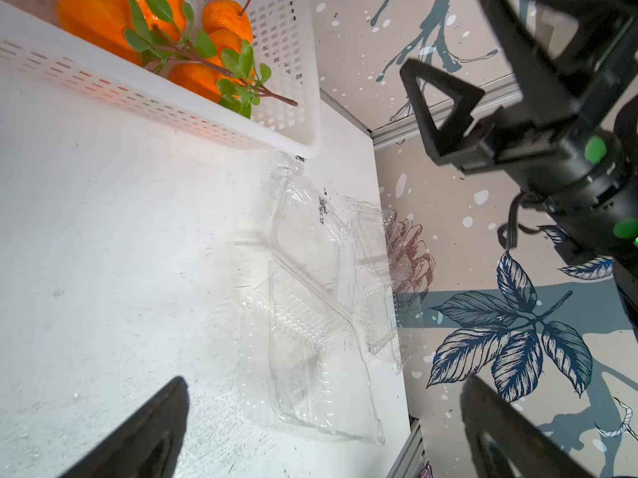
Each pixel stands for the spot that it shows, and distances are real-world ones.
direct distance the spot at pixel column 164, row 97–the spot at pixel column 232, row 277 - 192 millimetres
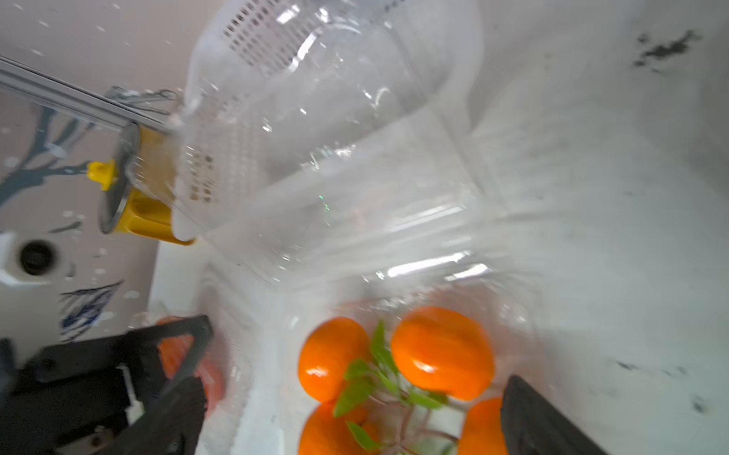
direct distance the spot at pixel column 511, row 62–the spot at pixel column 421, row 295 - 188 millimetres
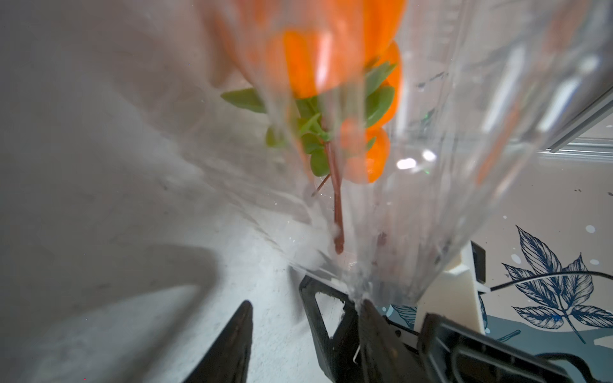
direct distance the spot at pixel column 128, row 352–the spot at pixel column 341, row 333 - 157 millimetres
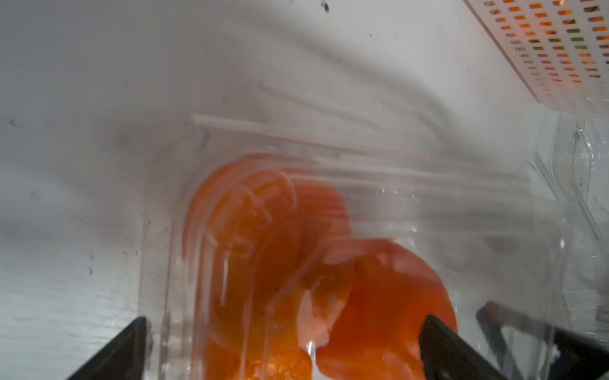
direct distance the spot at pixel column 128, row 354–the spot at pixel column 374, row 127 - 180 millimetres
